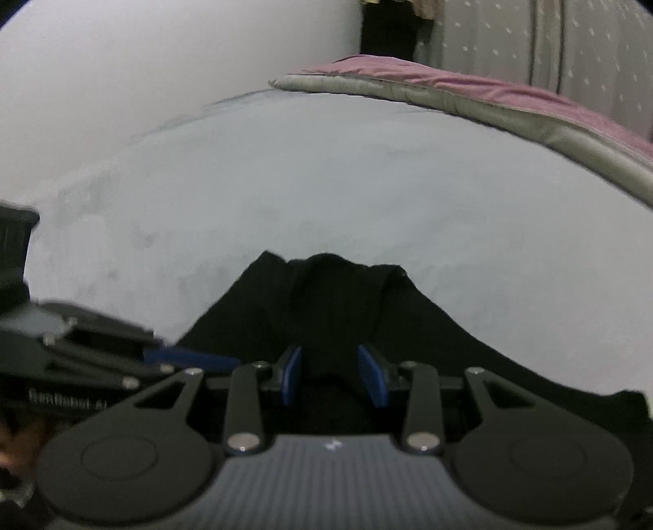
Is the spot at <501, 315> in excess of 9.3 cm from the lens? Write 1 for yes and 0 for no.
1
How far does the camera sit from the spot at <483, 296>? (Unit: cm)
19.6 cm.
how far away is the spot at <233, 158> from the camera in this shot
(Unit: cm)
41.6 cm.
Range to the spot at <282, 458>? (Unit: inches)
1.9 in.
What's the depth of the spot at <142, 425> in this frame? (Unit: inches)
2.1 in.
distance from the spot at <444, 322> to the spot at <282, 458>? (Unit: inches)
5.9 in.
